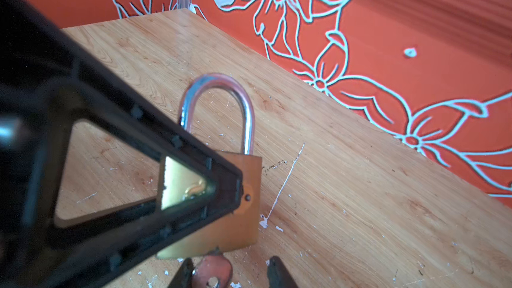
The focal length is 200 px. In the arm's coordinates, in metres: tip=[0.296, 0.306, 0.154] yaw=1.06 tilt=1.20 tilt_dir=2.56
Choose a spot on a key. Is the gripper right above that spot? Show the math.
Key: at (211, 277)
Going straight down, the gripper lands at: (229, 267)
Offset right in the picture ≈ -0.009 m
Offset up in the picture ≈ -0.005 m
Picture right, in the arm's axes = (cos(yaw), sin(yaw)) = (cos(1.06), sin(1.06)) = (0.489, 0.872)
Picture up, in the arm's axes = (-sin(yaw), cos(yaw)) = (-0.872, 0.489)
Move = offset right · picture right + offset up · picture up = -0.009 · (0.489, 0.872) + (-0.005) · (-0.872, 0.489) = (0.000, -0.010) m
Target = tip + move = (0.296, 0.306) + (0.000, -0.010) = (0.296, 0.296) m
Distance to move = √(0.000² + (-0.010)²) = 0.010 m
Lined up (within 0.02 m)? 0.010 < 0.02, so yes
